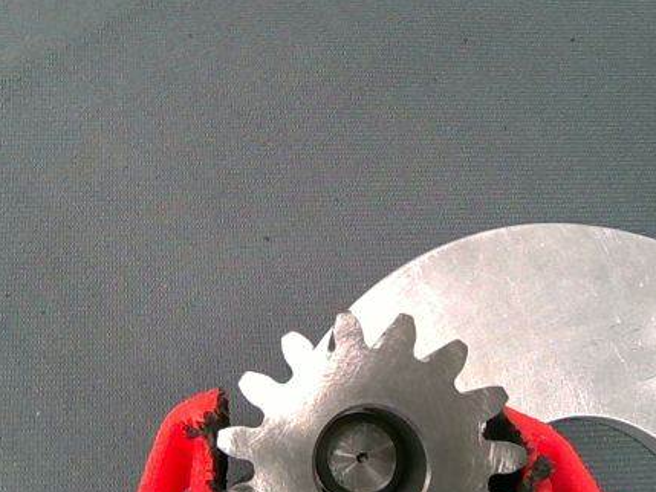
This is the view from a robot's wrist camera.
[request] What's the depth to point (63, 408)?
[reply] 11.7cm
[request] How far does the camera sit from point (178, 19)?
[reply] 15.1cm
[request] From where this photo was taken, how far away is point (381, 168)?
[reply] 14.1cm
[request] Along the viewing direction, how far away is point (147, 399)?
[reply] 11.9cm
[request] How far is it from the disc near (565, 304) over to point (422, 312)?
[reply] 3.0cm
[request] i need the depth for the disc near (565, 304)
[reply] 12.6cm
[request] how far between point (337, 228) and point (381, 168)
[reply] 1.9cm
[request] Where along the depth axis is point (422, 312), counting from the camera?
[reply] 12.3cm
